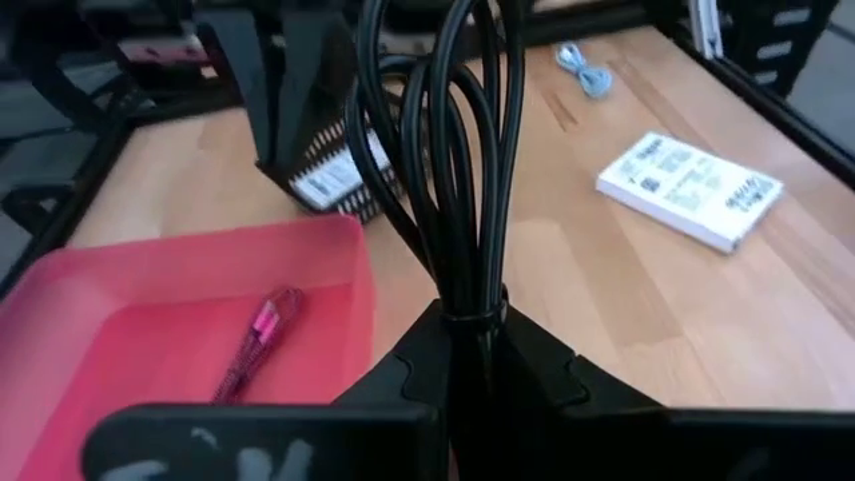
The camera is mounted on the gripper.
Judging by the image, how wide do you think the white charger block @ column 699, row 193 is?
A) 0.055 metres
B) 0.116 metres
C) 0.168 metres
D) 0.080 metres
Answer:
B
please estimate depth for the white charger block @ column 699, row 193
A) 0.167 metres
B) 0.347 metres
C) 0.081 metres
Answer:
B
